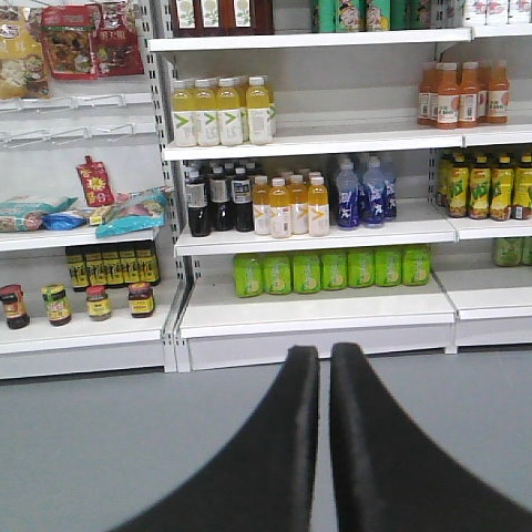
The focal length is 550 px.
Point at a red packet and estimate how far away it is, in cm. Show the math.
Location: (118, 55)
Opposite edges: (94, 41), (137, 36)
Apparent size = sqrt((137 - 94)**2 + (41 - 36)**2) = 43 px
Actual size ~ 13.5 cm
Depth = focal length * actual size / apparent size = 550 * 13.5 / 43 = 172.7 cm
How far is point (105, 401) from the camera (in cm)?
166.9
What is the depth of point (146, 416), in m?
1.516
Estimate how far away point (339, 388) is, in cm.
9.8
